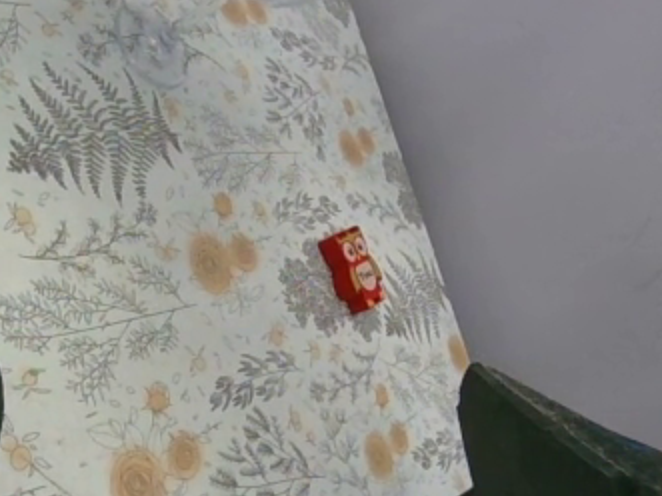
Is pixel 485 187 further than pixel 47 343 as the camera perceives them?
Yes

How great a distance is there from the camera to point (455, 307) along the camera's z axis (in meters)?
0.90

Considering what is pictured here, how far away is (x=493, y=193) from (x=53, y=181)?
1.777ft

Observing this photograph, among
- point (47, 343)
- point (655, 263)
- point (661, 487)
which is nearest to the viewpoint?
point (661, 487)

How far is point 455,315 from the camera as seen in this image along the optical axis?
2.928 feet

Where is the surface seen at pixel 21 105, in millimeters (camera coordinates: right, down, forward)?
(-185, -85, 453)

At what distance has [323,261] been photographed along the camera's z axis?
0.67 metres

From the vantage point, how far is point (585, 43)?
833 mm

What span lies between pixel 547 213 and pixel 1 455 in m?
0.63

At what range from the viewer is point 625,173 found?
0.81 meters

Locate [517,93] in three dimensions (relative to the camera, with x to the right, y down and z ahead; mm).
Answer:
(194, -163, 865)

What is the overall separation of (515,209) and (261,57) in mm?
328

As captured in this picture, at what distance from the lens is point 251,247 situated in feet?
1.95

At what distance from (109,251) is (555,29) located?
1.871ft

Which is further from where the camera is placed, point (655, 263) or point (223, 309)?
point (655, 263)

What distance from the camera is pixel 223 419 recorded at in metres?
0.50

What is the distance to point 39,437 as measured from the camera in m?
0.39

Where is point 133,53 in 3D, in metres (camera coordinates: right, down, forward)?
(-0.142, -0.139, 0.556)

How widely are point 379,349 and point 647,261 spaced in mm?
293

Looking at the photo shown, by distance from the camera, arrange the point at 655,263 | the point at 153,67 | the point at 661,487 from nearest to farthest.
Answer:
the point at 661,487, the point at 153,67, the point at 655,263

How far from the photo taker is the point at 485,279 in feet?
2.89

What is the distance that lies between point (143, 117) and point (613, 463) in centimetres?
48.7

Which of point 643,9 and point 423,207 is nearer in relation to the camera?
point 643,9
